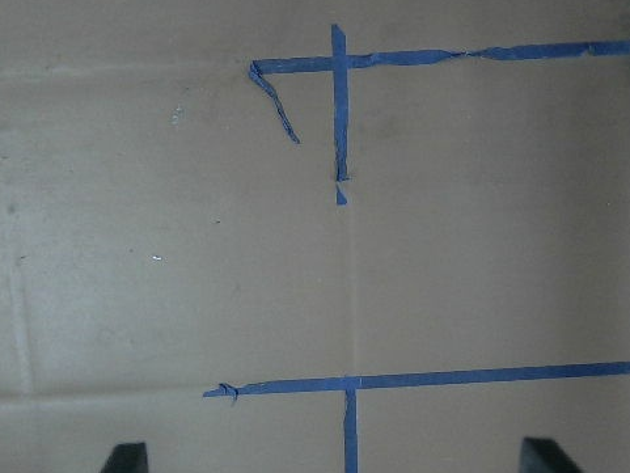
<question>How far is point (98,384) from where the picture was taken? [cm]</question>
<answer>Around 46.3 centimetres.</answer>
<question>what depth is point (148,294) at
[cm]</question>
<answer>I'd say 45.4 centimetres.</answer>
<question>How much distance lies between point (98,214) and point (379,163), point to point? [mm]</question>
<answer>approx 210 millimetres</answer>
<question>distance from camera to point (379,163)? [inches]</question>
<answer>That's 17.7 inches.</answer>
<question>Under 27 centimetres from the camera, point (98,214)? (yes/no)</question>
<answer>no</answer>
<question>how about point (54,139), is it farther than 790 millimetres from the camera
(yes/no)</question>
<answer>no</answer>
